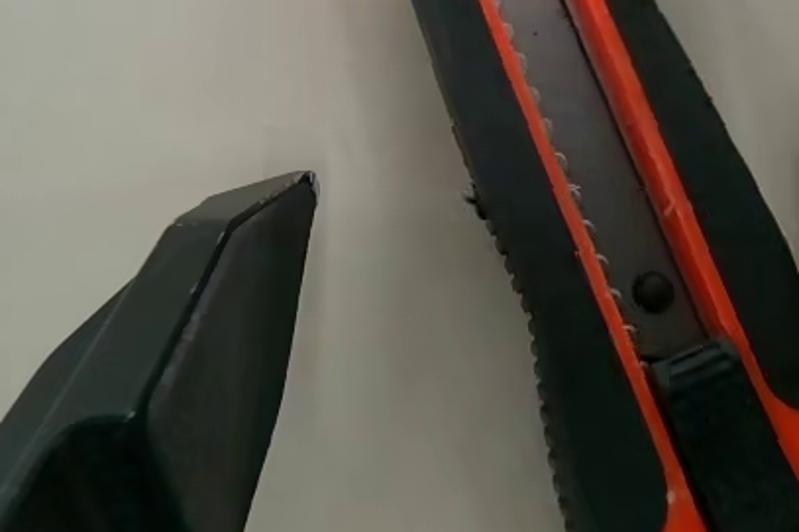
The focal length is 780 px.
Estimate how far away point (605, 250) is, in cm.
9.7
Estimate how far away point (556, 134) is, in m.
0.102
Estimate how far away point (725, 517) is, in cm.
8.4
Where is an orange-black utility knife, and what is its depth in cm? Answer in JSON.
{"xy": [707, 472], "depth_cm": 8.6}
